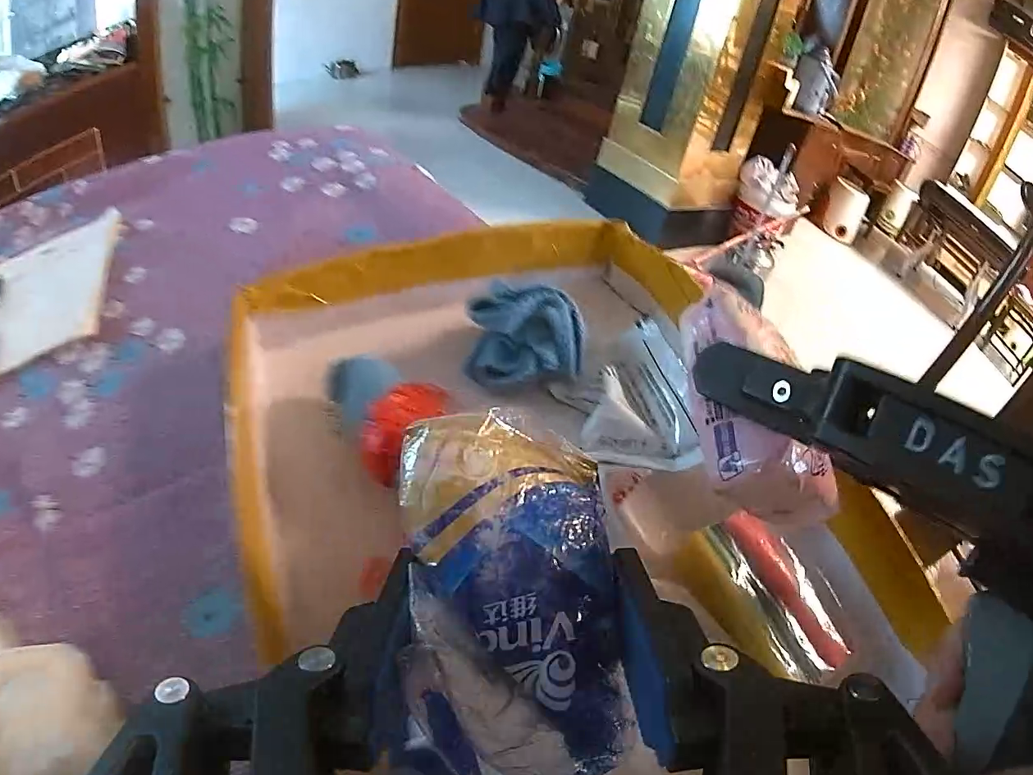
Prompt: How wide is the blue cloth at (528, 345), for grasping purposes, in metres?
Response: 0.052 m

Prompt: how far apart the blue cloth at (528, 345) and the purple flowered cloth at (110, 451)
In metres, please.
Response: 0.219 m

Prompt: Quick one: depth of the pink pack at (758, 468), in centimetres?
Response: 12.9 cm

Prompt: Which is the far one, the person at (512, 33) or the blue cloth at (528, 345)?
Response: the person

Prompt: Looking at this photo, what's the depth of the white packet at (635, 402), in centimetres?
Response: 22.7 cm

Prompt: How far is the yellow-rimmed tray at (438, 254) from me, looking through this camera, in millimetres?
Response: 262 mm

